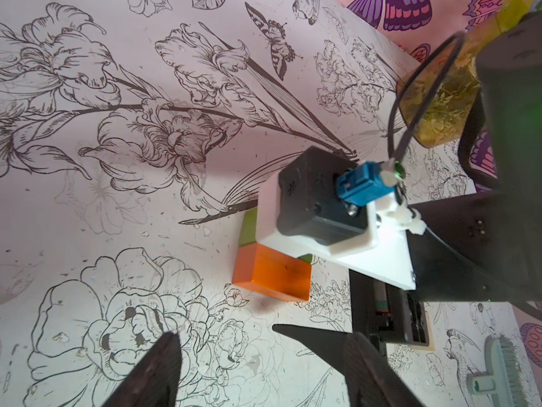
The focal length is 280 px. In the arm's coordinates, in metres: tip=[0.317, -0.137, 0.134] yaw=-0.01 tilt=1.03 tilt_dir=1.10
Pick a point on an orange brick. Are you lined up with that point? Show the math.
Orange brick: pixel (271, 273)
Where the gripper would land if lowered straight down: (154, 334)
Offset right in the image ≈ 0.075 m
Offset up in the image ≈ 0.040 m
Image right, in the arm's axes = (cos(yaw), sin(yaw)) = (cos(-0.01), sin(-0.01)) = (1.000, -0.010)
Image up, in the arm's axes = (-sin(yaw), cos(yaw)) = (0.010, 1.000)
Move = offset right × image right + offset up × image up = 0.075 × (1.000, -0.010) + 0.040 × (0.010, 1.000) = (0.075, 0.039) m
New position = tip + move = (0.317, -0.137) + (0.075, 0.039) = (0.392, -0.098) m
Length of the move = √(0.075² + 0.039²) = 0.085 m
Lined up (within 0.02 m)? 0.085 ≥ 0.02, so no
